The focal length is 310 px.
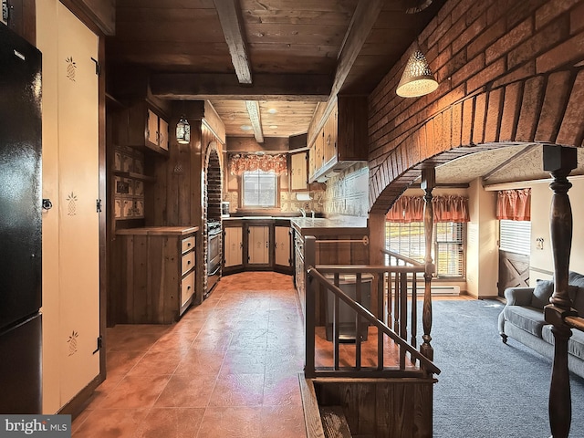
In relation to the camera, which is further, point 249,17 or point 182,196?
point 182,196

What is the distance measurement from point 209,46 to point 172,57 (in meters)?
0.45

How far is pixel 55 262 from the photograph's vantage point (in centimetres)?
160

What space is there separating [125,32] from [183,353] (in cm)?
263

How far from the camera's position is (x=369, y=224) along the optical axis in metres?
3.19

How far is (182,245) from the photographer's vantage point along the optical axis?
338cm

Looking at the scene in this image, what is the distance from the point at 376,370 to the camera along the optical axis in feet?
7.14

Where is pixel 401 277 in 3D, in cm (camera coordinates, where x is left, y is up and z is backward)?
(-86, -46, -248)

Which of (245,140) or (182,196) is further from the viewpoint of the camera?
(245,140)

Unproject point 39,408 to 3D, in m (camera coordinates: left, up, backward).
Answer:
(0.93, -0.70, -1.16)

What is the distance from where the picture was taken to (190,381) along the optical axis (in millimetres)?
2156

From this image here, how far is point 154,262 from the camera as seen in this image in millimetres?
3297

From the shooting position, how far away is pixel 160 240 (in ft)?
10.8

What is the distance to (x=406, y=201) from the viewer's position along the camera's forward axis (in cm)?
613

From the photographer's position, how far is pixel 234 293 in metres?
4.49

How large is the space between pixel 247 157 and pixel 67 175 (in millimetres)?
5020

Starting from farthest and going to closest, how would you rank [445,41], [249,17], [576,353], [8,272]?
[576,353] → [249,17] → [445,41] → [8,272]

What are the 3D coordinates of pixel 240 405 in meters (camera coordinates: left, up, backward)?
(0.31, -1.12, -1.90)

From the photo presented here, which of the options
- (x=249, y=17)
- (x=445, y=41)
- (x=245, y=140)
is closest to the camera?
(x=445, y=41)

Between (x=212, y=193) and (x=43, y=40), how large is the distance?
12.7ft

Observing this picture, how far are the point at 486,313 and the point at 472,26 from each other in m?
5.08

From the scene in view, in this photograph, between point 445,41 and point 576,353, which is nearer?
point 445,41

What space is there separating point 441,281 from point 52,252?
6558 millimetres
